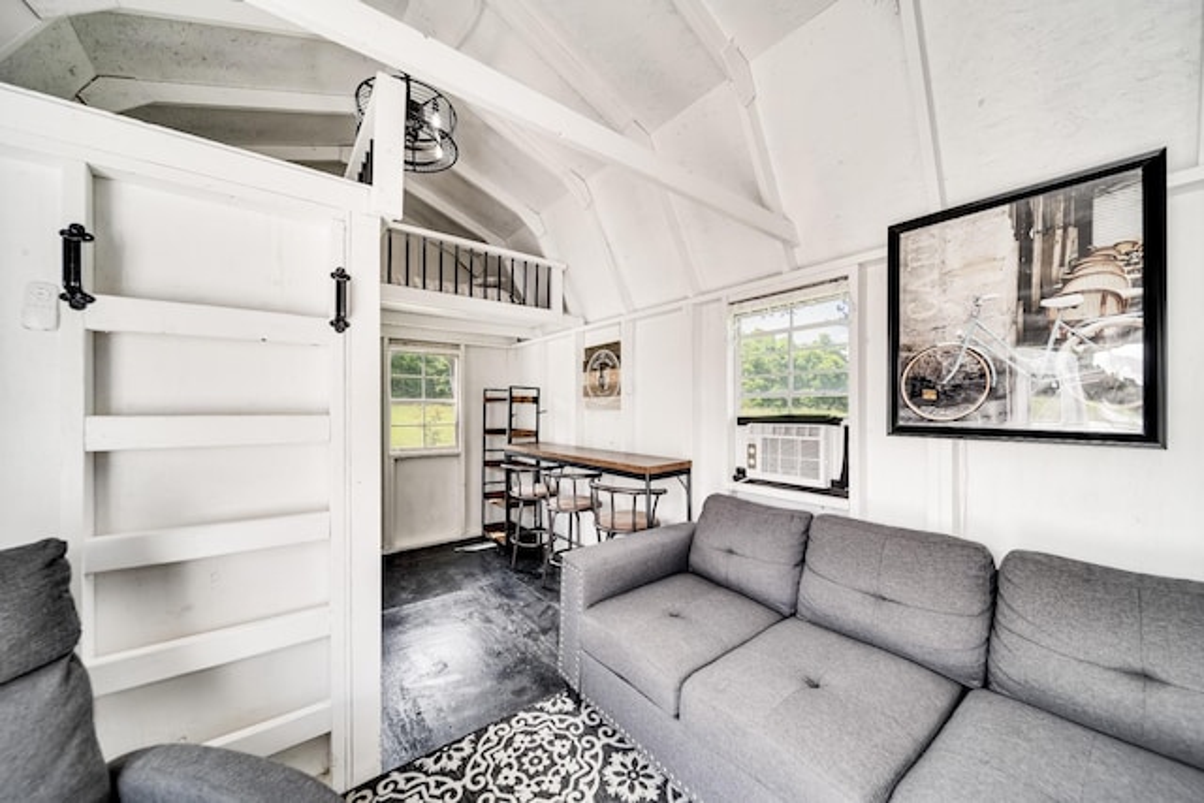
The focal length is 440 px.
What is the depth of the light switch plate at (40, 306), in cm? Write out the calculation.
Edge pixels: (40, 281), (40, 331)
True size ≈ 13.6 cm
Size in pixels = 331 − 281 = 50 px
Distance = focal length × true size ÷ size in pixels = 440 × 13.6 ÷ 50 = 119.7 cm
